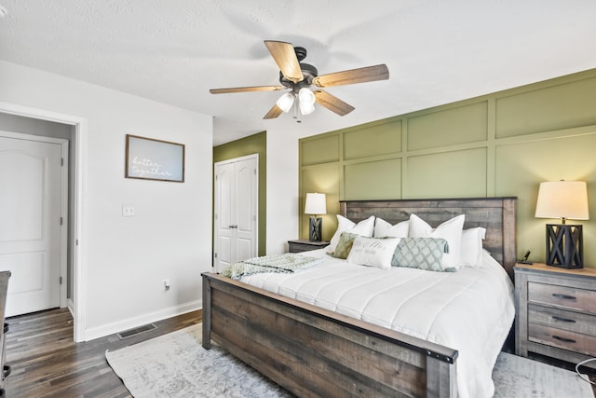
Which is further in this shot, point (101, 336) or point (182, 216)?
point (182, 216)

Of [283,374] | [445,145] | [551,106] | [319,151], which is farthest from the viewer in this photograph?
[319,151]

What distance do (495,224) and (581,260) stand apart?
2.19ft

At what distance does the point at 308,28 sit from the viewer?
193cm

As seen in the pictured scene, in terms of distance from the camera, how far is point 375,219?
3.59 m

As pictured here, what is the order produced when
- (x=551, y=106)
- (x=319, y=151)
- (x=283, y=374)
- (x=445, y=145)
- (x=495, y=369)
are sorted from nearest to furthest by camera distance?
(x=283, y=374)
(x=495, y=369)
(x=551, y=106)
(x=445, y=145)
(x=319, y=151)

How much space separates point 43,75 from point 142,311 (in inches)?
96.2

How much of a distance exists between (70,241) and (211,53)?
10.3ft

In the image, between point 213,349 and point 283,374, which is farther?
point 213,349

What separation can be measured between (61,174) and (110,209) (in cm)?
139

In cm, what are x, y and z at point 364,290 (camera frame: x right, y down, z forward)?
(42, 57, 183)

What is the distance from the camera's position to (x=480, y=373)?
1.36m

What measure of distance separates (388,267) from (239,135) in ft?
10.8

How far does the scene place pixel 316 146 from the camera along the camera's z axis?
15.3 ft

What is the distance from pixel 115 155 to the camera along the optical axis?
9.81 ft

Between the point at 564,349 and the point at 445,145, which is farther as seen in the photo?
the point at 445,145

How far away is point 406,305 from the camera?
1583 mm

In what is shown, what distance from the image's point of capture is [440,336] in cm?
133

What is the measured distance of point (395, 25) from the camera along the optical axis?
6.26 ft

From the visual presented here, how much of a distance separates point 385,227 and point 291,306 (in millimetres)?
1759

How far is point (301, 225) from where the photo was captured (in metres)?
4.82

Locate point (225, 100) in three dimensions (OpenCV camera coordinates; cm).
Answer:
(-79, -109, 322)

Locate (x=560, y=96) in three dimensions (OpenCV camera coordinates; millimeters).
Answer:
(2387, -933, 2668)
